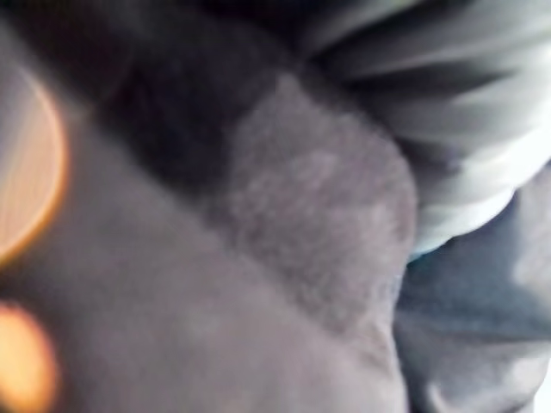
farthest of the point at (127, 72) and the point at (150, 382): The point at (127, 72)
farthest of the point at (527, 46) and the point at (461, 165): The point at (461, 165)
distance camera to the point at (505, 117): 54 millimetres
